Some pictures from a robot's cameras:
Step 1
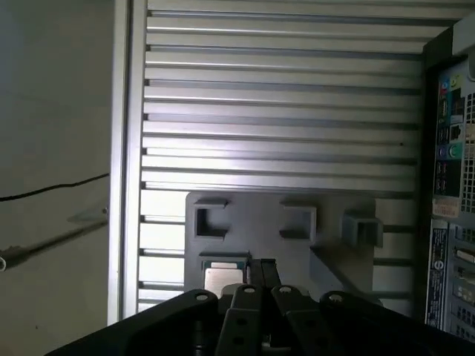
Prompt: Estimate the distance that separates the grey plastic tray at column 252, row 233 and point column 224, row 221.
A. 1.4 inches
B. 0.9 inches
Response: A.

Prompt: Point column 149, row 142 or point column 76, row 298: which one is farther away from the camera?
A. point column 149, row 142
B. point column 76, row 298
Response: B.

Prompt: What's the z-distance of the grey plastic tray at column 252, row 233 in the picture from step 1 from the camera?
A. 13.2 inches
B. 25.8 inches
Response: A.

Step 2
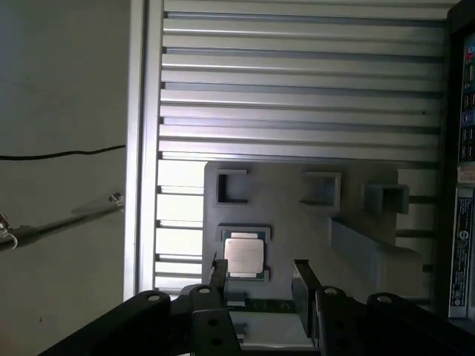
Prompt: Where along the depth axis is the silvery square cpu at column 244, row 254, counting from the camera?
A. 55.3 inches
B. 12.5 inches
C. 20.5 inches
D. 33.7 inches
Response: B.

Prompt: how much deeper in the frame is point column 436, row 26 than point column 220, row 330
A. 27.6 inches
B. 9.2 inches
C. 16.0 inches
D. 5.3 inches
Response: B.

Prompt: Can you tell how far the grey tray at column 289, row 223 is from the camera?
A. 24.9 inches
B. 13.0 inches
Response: B.

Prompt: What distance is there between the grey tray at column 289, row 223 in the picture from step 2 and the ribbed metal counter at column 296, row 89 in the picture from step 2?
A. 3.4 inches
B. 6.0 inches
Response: B.

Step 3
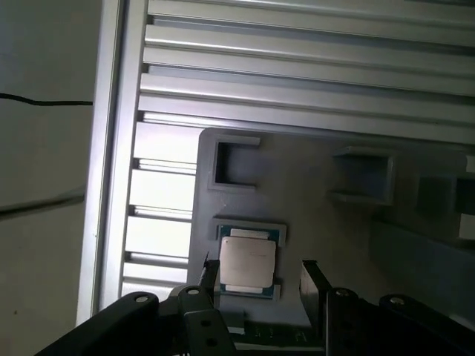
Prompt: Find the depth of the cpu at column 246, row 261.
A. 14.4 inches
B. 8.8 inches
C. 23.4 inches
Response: B.

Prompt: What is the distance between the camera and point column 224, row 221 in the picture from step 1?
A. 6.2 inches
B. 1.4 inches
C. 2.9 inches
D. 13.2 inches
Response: D.

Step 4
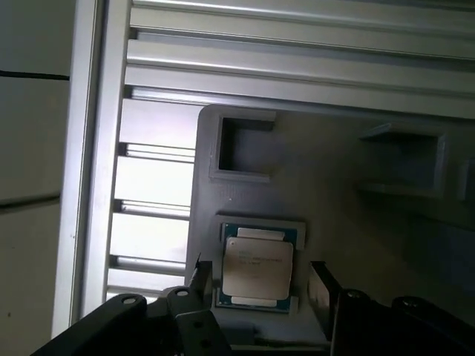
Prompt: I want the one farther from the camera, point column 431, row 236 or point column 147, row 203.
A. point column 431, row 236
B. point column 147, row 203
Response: B.

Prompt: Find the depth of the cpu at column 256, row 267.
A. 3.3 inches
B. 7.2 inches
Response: B.

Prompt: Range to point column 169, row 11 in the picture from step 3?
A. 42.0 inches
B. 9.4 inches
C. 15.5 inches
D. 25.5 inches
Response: B.

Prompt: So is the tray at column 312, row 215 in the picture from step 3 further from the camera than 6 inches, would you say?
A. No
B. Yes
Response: B.

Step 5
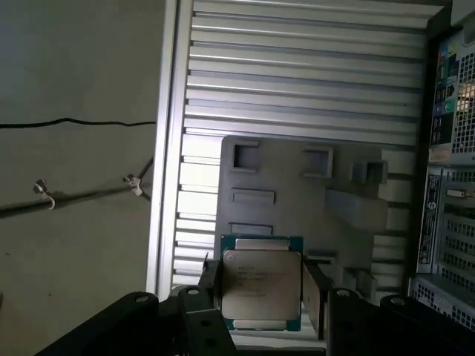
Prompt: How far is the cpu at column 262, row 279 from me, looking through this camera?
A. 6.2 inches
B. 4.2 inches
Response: A.

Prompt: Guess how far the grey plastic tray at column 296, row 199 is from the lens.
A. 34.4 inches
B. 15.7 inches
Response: B.

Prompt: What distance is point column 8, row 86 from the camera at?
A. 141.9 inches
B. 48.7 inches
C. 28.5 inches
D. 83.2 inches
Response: B.

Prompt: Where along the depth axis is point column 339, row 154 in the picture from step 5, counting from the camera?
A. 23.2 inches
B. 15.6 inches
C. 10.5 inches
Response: B.

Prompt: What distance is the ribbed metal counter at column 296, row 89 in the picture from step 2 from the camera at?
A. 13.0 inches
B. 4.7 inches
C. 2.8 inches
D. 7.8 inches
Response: A.

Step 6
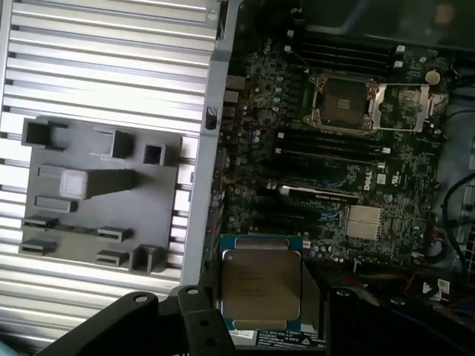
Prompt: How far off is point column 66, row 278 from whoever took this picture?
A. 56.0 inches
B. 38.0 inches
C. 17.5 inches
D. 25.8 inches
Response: C.

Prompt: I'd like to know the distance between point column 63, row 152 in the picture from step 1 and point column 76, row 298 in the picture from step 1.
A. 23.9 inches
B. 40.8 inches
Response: A.

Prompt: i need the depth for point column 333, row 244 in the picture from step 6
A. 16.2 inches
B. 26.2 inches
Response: A.

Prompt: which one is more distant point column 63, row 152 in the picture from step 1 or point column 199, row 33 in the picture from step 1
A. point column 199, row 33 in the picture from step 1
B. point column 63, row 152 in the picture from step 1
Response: B.

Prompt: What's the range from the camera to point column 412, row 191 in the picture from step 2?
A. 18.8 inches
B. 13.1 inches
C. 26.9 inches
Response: B.

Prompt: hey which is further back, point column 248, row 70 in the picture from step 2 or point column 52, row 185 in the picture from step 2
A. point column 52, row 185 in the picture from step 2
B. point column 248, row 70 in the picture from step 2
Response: A.

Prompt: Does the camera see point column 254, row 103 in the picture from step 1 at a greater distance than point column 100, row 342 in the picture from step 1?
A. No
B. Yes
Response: B.

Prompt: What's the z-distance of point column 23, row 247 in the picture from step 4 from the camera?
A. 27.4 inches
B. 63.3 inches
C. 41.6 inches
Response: C.

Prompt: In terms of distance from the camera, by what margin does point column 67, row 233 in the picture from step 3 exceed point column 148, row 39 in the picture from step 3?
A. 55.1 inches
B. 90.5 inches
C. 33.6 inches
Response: C.

